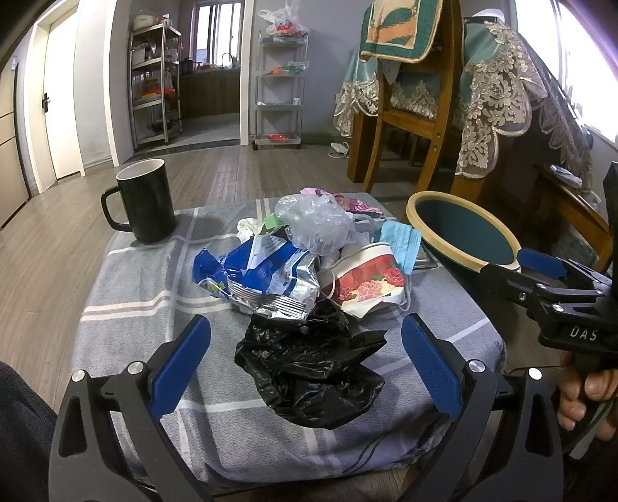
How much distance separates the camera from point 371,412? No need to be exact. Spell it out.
Sixteen centimetres.
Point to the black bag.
309,370
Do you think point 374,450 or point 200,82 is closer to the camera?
Point 374,450.
